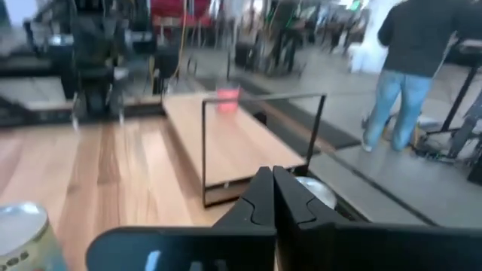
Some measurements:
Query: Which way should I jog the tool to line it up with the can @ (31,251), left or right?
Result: left
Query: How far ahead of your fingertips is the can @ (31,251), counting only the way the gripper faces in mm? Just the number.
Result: 67
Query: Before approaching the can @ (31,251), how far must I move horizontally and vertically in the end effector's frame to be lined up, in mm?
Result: 198 left, 114 down
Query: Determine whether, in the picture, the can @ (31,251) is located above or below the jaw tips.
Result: below
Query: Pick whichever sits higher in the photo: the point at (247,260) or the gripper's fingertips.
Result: the gripper's fingertips
